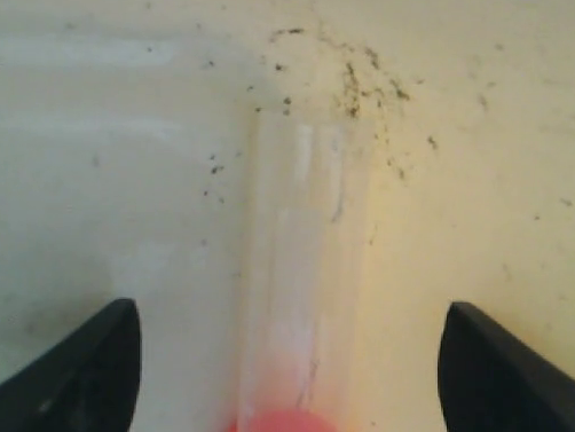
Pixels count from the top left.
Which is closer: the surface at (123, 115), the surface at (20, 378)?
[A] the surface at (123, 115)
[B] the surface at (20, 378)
[B] the surface at (20, 378)
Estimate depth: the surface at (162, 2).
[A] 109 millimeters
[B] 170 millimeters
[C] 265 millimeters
[A] 109 millimeters
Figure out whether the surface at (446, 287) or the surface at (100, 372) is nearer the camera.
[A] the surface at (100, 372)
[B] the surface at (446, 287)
[A] the surface at (100, 372)
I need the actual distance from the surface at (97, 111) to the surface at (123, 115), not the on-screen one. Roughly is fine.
5 millimeters
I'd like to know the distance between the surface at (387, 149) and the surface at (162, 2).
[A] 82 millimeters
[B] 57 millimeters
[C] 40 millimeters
[B] 57 millimeters
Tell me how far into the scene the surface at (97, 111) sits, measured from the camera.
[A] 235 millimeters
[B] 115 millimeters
[B] 115 millimeters
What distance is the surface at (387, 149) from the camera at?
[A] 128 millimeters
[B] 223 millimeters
[A] 128 millimeters
